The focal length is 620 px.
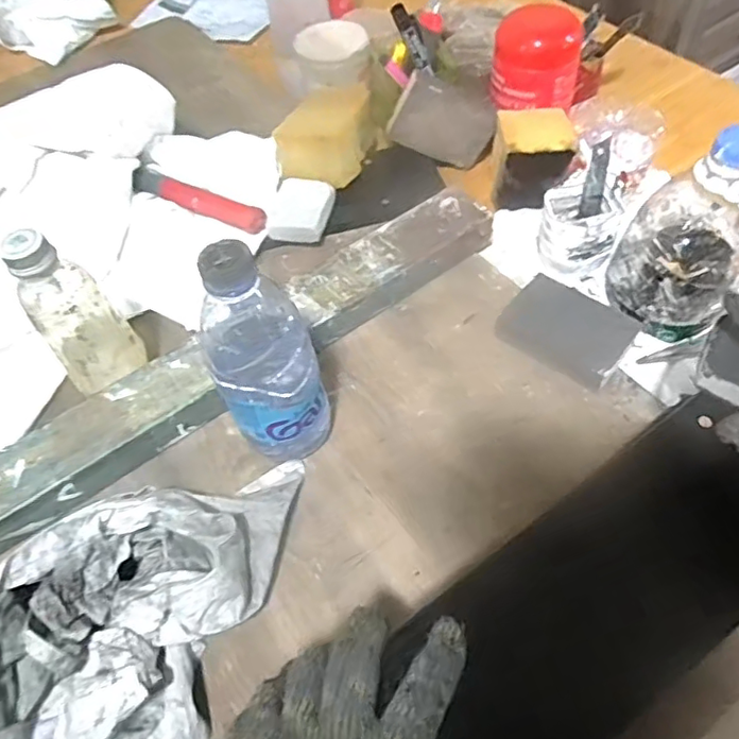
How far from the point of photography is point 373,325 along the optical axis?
0.56 meters

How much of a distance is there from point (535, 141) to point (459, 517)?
0.37 metres

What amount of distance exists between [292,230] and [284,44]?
0.999ft

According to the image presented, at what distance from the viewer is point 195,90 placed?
2.731ft

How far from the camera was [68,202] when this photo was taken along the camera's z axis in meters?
0.62

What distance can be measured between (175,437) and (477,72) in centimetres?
50.2

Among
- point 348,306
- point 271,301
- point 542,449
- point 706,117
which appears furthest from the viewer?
point 706,117

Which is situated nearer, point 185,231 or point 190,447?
point 190,447

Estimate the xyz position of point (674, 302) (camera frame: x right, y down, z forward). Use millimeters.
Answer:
(245, -54, 502)

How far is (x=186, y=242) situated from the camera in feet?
2.02

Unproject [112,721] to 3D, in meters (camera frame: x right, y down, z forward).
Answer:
(-0.146, 0.200, 0.354)

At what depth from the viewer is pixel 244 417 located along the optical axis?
0.44 m

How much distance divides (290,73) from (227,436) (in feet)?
1.66

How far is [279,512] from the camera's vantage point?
43.8 cm

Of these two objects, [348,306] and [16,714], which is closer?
[16,714]

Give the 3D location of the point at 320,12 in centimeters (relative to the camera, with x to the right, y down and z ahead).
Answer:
(-5.8, -41.9, 73.1)

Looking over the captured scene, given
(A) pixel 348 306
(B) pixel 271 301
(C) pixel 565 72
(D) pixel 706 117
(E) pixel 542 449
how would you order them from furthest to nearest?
(D) pixel 706 117 → (C) pixel 565 72 → (A) pixel 348 306 → (E) pixel 542 449 → (B) pixel 271 301

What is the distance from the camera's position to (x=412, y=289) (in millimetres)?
563

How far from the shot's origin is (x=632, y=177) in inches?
23.76

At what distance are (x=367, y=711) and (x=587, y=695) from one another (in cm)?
19.1

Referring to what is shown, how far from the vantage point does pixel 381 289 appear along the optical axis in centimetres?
54.5

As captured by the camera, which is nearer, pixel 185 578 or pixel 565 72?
pixel 185 578

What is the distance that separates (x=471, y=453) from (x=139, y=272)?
1.170 ft
